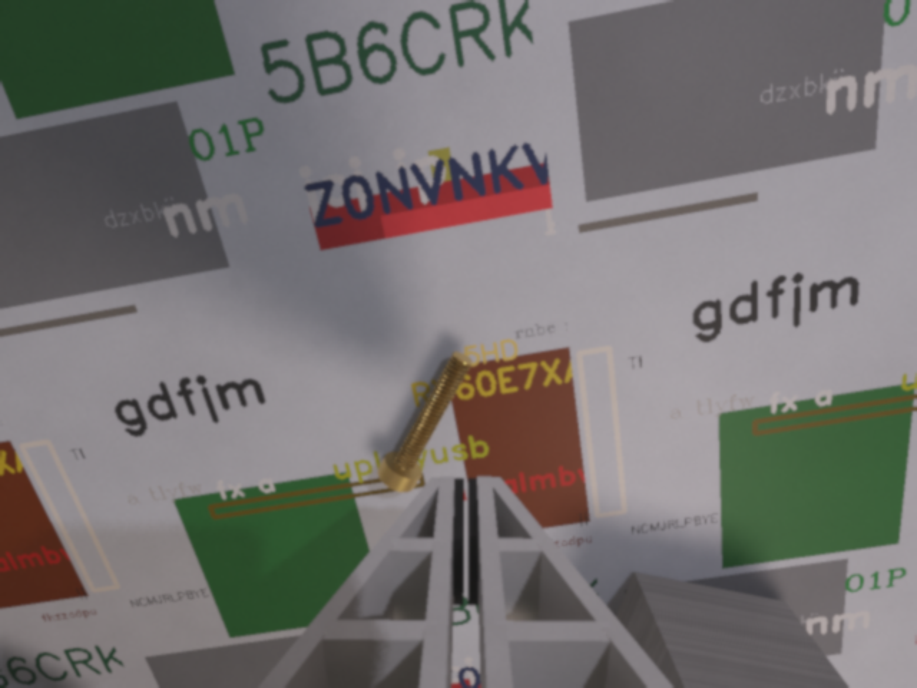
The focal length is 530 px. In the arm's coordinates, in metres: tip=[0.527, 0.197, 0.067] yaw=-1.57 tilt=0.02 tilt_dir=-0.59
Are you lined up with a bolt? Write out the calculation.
Bolt: pixel (404, 462)
Where the gripper would land: (464, 418)
Offset right in the image ≈ -0.016 m
Offset up in the image ≈ -0.009 m
Image right, in the arm's axes = (cos(yaw), sin(yaw)) = (cos(-1.57), sin(-1.57)) = (0.001, -1.000)
Image up, in the arm's axes = (-sin(yaw), cos(yaw)) = (1.000, 0.001)
Move = offset right · image right + offset up · image up = -0.016 · (0.001, -1.000) + (-0.009) · (1.000, 0.001) = (-0.009, 0.016) m
New position = tip + move = (0.527, 0.197) + (-0.009, 0.016) = (0.518, 0.213) m
Distance to move = √((-0.009)² + 0.016²) = 0.018 m
Lined up (within 0.02 m)? 0.018 < 0.02, so yes
